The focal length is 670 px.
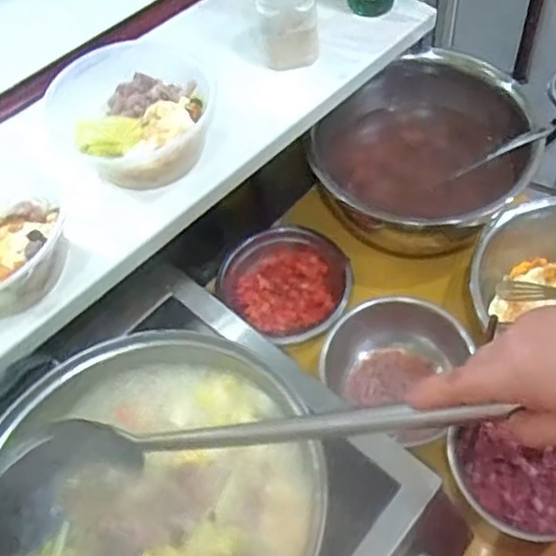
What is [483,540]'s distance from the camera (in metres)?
0.691

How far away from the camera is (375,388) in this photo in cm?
79.0

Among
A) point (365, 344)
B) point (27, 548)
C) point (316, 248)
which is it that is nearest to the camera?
point (27, 548)

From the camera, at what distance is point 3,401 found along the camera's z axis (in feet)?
1.984

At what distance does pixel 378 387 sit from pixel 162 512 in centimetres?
31.1

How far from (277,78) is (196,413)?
16.37 inches

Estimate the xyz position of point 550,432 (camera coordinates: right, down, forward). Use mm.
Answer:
(172, 97, 414)

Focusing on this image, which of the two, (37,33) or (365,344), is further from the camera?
(37,33)

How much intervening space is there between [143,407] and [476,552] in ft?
1.207

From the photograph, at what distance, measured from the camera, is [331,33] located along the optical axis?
0.803 metres

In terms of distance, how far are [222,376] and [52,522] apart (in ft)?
0.559

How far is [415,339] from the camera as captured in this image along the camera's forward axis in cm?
78.2

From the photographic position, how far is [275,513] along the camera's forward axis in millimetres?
557

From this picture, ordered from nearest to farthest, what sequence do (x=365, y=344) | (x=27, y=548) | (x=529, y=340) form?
(x=529, y=340)
(x=27, y=548)
(x=365, y=344)

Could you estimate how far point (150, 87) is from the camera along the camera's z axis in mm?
721

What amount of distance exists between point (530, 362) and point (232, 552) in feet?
0.939

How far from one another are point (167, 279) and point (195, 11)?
0.349m

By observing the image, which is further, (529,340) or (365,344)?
(365,344)

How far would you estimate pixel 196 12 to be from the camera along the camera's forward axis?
82.6 cm

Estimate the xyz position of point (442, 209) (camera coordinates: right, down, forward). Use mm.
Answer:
(219, -91, 865)

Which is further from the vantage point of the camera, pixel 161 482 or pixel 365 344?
pixel 365 344

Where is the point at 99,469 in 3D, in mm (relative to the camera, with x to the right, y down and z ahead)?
(-143, 155, 585)

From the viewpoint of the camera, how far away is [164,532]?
55.8 cm
